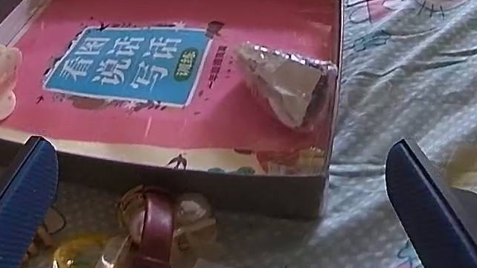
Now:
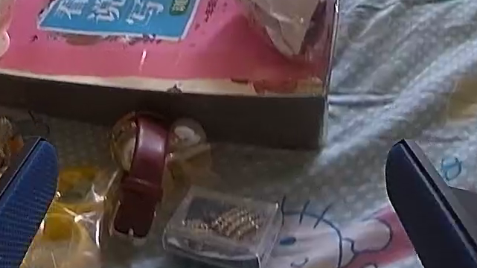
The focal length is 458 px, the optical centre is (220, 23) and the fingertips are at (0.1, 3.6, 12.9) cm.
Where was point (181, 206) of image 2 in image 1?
out of view
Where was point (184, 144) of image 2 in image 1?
[190, 217]
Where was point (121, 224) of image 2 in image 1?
out of view
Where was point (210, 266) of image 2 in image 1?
out of view
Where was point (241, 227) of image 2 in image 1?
out of view
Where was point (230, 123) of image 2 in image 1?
[234, 196]
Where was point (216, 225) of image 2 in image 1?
out of view
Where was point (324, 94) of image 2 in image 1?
[325, 165]
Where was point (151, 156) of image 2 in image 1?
[159, 231]
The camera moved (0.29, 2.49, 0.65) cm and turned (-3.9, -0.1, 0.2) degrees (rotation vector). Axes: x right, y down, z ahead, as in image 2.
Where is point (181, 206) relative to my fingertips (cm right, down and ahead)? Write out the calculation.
Same point in image 1: out of view, so can't triangulate
Depth by eye ≈ 18.9 cm
Right of the camera ≈ -1.7 cm
Down from the camera ≈ 8.0 cm
From the fingertips = (right, down, depth) - fingertips = (-1.7, 8.0, 18.9) - (0.1, 3.6, 12.9) = (-1.8, 4.4, 6.0) cm
Would the fingertips close on that exact spot? no
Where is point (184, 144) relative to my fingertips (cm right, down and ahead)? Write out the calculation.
Same point in image 1: (190, 217)
Lens distortion: too large to triangulate
Depth by eye ≈ 21.6 cm
Right of the camera = (x - centre x) × depth / focal length = (184 - 220) × 21.6 / 458 = -1.7 cm
Down from the camera = (y - centre y) × depth / focal length = (144 - 23) × 21.6 / 458 = 5.7 cm
From the fingertips = (right, down, depth) - fingertips = (-1.7, 5.7, 21.6) - (0.1, 3.6, 12.9) = (-1.8, 2.1, 8.7) cm
Would the fingertips close on that exact spot? no
